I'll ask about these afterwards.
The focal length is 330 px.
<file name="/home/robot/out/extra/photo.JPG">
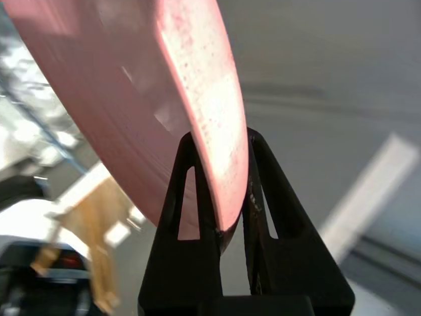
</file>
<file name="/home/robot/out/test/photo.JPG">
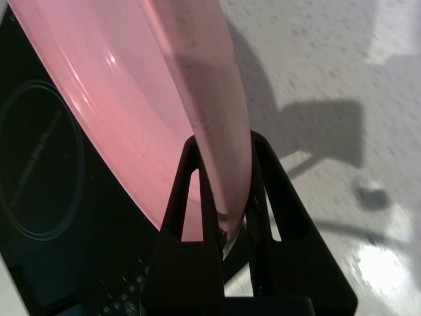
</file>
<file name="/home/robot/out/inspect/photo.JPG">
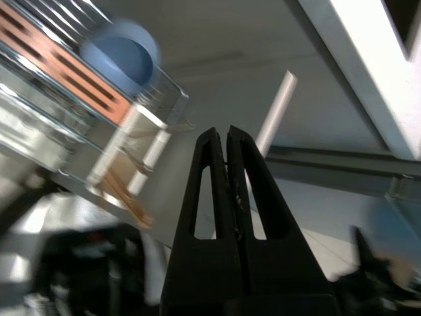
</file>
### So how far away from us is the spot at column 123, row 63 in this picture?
Looks like 50.4 cm.

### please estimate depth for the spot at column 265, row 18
47.5 cm, roughly.

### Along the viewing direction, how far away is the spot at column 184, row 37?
The depth is 60.0 cm.

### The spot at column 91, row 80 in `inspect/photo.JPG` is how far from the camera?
About 46.9 cm from the camera.

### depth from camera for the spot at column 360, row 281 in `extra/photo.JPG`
Somewhere near 69.7 cm.

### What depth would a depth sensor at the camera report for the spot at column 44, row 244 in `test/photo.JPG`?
Looks like 37.5 cm.

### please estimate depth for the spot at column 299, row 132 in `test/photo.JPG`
Estimated at 22.7 cm.

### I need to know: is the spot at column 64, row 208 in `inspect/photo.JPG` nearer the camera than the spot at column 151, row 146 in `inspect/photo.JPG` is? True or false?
False

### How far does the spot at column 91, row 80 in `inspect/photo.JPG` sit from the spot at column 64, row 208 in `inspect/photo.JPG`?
approx 42.1 cm

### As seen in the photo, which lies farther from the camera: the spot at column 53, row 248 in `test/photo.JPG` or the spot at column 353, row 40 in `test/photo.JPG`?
That would be the spot at column 53, row 248 in `test/photo.JPG`.

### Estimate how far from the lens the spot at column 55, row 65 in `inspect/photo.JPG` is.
Looks like 43.6 cm.

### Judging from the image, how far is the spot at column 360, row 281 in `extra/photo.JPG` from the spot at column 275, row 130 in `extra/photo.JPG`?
45.8 cm or so.

